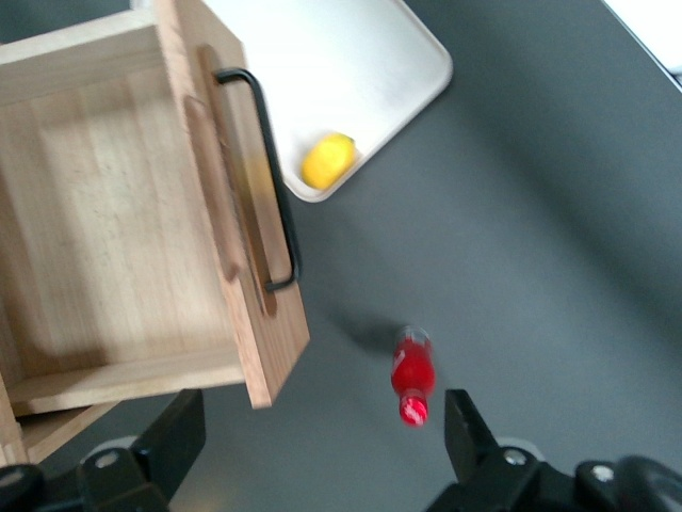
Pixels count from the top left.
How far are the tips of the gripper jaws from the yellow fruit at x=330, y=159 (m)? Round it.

Around 0.40 m, I'd say.

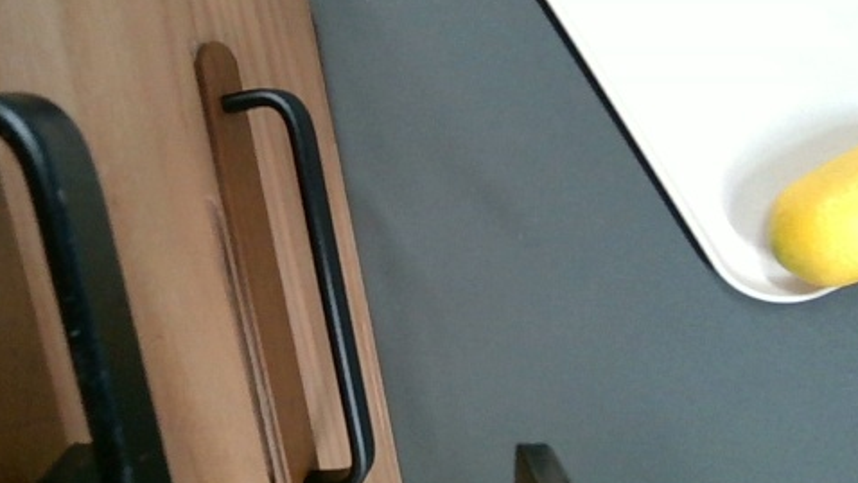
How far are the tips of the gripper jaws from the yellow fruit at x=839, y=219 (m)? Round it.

Around 0.26 m, I'd say.

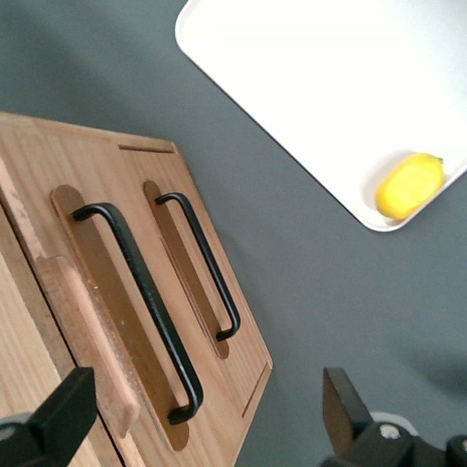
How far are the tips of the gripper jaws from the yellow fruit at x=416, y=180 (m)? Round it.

Around 0.35 m, I'd say.

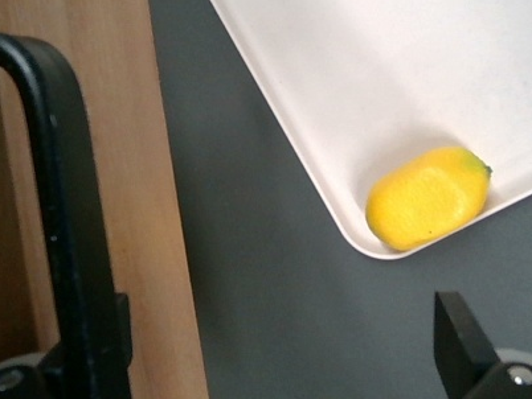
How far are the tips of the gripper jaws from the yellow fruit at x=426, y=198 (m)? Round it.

Around 0.17 m, I'd say.

